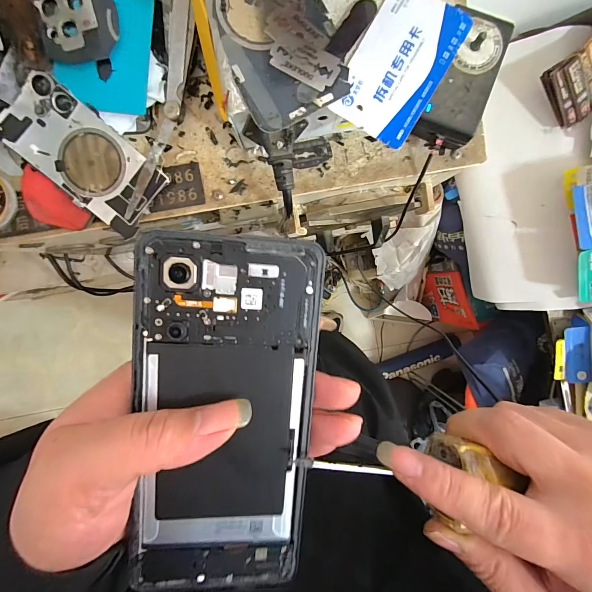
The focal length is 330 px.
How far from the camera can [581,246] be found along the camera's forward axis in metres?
0.619

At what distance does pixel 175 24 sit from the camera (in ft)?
0.828

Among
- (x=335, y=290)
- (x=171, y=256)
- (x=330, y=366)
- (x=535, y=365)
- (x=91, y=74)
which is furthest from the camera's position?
(x=335, y=290)

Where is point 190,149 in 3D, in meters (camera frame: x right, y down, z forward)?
(-0.089, -0.125, 0.275)

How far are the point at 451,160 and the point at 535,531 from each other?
0.843 ft

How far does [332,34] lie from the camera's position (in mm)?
190

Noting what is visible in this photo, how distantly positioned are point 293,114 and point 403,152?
0.404ft

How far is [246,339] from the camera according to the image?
0.140m

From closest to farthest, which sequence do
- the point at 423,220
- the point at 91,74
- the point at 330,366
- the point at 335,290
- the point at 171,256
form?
the point at 171,256, the point at 91,74, the point at 330,366, the point at 423,220, the point at 335,290

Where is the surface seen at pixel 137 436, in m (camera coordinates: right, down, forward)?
(-0.058, 0.051, 0.124)

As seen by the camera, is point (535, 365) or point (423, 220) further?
point (535, 365)

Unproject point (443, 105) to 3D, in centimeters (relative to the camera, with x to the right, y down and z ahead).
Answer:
(11.2, -14.5, 23.8)

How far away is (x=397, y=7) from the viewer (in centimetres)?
18.7

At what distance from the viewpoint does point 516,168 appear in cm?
69.1

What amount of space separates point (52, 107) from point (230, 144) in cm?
14.1

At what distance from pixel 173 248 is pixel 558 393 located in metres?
0.949

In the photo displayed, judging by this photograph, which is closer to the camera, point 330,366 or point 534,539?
point 534,539

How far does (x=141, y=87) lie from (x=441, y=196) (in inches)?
27.24

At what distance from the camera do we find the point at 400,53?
7.43 inches

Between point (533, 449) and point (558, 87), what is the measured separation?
76.9 cm

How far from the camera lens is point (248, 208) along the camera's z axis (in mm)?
290

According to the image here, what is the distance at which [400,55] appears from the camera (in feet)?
0.621

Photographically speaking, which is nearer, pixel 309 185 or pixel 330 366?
pixel 309 185
